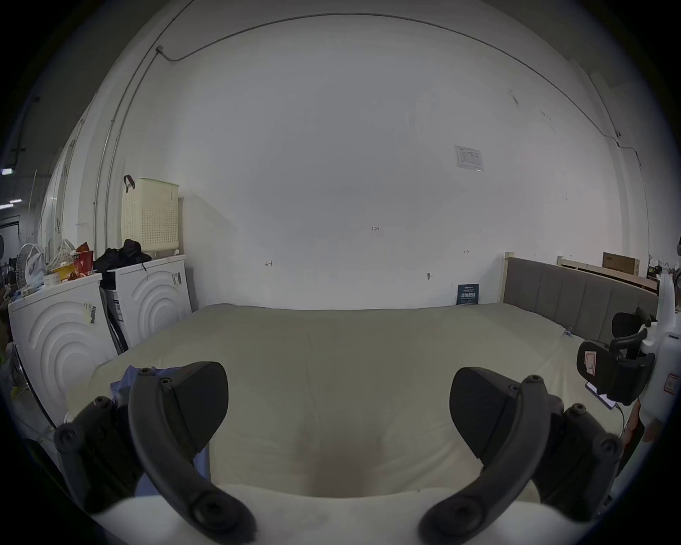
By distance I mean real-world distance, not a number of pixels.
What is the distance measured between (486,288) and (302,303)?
124.1 centimetres

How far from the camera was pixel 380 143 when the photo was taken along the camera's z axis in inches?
40.64

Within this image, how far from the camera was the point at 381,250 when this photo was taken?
1139mm

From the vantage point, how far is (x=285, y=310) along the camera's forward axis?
111.4cm

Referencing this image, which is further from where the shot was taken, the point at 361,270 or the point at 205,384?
the point at 361,270

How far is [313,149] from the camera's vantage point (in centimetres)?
105.0

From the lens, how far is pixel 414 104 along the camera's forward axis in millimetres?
963

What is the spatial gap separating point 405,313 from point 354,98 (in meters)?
1.371

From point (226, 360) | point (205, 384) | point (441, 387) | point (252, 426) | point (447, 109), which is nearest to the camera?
point (205, 384)

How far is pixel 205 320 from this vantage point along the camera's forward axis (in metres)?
0.899

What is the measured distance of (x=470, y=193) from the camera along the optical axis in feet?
3.481

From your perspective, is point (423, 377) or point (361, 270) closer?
point (423, 377)

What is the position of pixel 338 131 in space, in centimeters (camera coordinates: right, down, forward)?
(-1.4, -85.9, 102.4)

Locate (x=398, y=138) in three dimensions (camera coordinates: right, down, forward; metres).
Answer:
(0.350, -0.822, 1.021)

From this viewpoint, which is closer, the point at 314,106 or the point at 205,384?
the point at 205,384

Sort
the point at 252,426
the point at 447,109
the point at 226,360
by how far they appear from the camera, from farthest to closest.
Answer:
1. the point at 447,109
2. the point at 226,360
3. the point at 252,426

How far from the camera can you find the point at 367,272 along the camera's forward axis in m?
1.159

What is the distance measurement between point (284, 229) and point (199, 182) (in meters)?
0.768

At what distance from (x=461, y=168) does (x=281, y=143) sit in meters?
1.154

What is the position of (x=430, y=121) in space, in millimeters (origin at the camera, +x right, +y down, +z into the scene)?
(585, -992, 984)

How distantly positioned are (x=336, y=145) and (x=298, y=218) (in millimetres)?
499

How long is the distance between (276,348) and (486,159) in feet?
5.496

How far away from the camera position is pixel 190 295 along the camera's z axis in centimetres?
122.0
